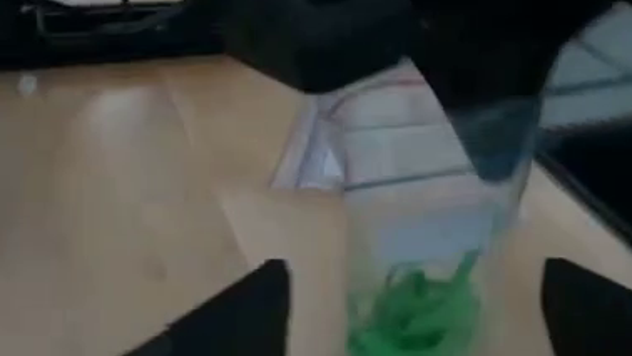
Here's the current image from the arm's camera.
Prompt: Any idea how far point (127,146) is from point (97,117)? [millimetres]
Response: 42 millimetres.

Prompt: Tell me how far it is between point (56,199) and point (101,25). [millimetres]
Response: 190 millimetres.

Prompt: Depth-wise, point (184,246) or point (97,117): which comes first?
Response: Point (184,246).

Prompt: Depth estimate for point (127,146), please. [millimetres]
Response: 386 millimetres.

